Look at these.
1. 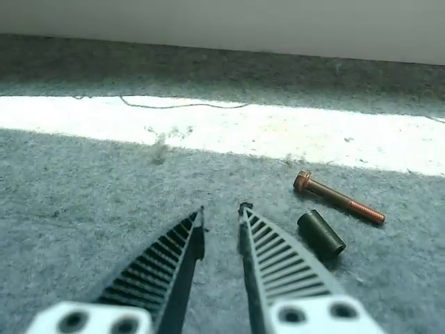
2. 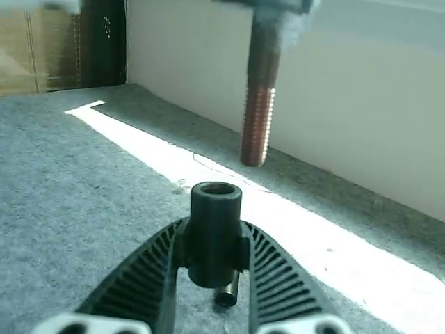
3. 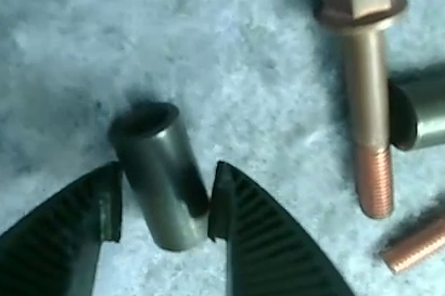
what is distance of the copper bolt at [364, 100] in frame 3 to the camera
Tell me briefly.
About 0.126 m from the camera.

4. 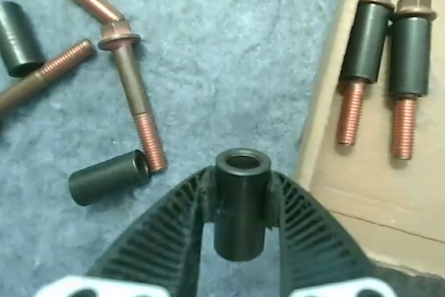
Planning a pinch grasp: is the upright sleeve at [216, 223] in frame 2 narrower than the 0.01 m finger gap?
no

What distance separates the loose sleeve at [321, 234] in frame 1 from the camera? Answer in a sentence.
The camera is 0.228 m from the loose sleeve at [321, 234] in frame 1.

